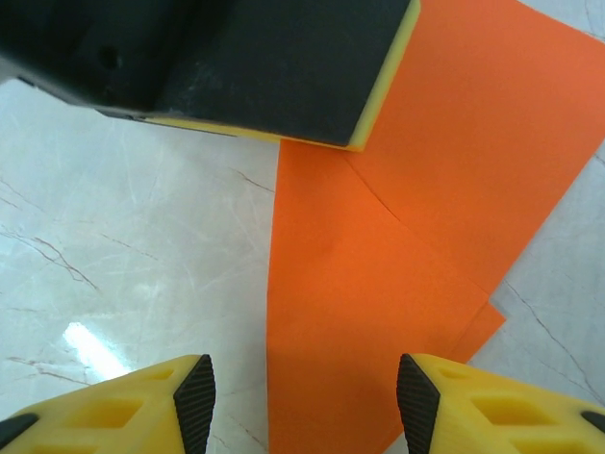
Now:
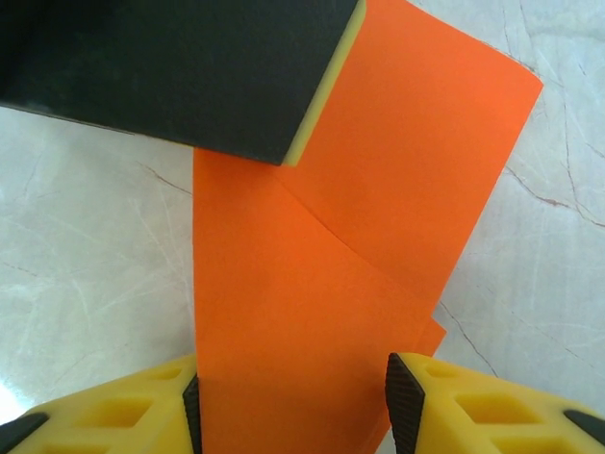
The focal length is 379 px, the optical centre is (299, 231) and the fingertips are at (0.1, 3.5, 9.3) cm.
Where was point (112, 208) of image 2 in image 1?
[211, 206]
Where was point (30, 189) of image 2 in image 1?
[153, 193]
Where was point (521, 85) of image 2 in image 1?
out of view
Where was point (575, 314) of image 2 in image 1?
out of view
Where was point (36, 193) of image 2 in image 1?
[157, 197]
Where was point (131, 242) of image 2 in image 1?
[226, 233]
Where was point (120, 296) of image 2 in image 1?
[218, 277]
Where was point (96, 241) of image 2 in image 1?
[199, 233]
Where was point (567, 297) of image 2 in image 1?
out of view
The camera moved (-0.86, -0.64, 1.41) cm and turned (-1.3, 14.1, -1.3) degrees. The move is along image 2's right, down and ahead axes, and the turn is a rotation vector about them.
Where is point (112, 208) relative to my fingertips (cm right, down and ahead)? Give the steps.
Match in image 1: (211, 206)
Lens distortion: small
With the camera's turn undone = (211, 206) rotated by (1.3, -14.1, 1.3) degrees = (105, 191)
Shift in y = 191 - 208 = -17 px
Pixels from centre = 191 - 231 = -40 px
Depth = (focal length × move down - pixels from centre × move ahead) / shift = (379 × (-0.64) - (-40) × 1.41) / (-17) = (-242.56 - (-56.4)) / (-17) = -186.16 / (-17) = 11.0 cm
Right of the camera = (x - centre x) × depth / focal length = (112 - 299) × 11.0 / 379 = -5.4 cm
Down from the camera = (y - centre y) × depth / focal length = (208 - 231) × 11.0 / 379 = -0.7 cm
From the fingertips = (right, down, depth) - fingertips = (-5.4, -0.7, 11.0) - (0.1, 3.5, 9.3) = (-5.5, -4.2, 1.7) cm
Between the fingers? no
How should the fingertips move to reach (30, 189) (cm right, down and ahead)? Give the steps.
Match in image 1: (153, 193)
Lens distortion: small
With the camera's turn undone = (153, 193) rotated by (1.3, -14.1, 1.3) degrees = (33, 173)
Shift in y = 173 - 189 = -16 px
Pixels from centre = 173 - 231 = -58 px
Depth = (focal length × move down - pixels from centre × move ahead) / shift = (379 × (-0.64) - (-58) × 1.41) / (-16) = (-242.56 - (-81.78)) / (-16) = -160.78 / (-16) = 10.0 cm
Right of the camera = (x - centre x) × depth / focal length = (30 - 299) × 10.0 / 379 = -7.1 cm
Down from the camera = (y - centre y) × depth / focal length = (189 - 231) × 10.0 / 379 = -1.1 cm
From the fingertips = (right, down, depth) - fingertips = (-7.1, -1.1, 10.0) - (0.1, 3.5, 9.3) = (-7.2, -4.6, 0.7) cm
Between the fingers? no
